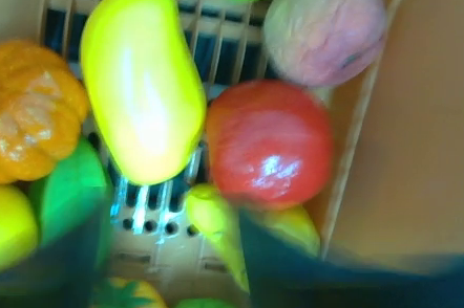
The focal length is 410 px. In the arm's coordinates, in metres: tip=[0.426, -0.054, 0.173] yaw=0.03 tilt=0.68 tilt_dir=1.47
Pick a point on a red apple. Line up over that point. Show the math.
Red apple: at (267, 129)
Spot straight below the gripper: (155, 153)
Offset right in the picture ~ 0.059 m
Offset up in the picture ~ 0.014 m
Picture right, in the arm's axes = (cos(yaw), sin(yaw)) = (cos(0.03), sin(0.03)) = (1.000, 0.030)
Picture up, in the arm's axes = (-sin(yaw), cos(yaw)) = (-0.030, 1.000)
Move = offset right * picture right + offset up * picture up = 0.059 * (1.000, 0.030) + 0.014 * (-0.030, 1.000) = (0.059, 0.016) m
New position = tip + move = (0.426, -0.054) + (0.059, 0.016) = (0.485, -0.038) m
Length of the move = sqrt(0.059**2 + 0.016**2) = 0.061 m
Lined up before moving (within 0.02 m)? 0.061 >= 0.02, so no
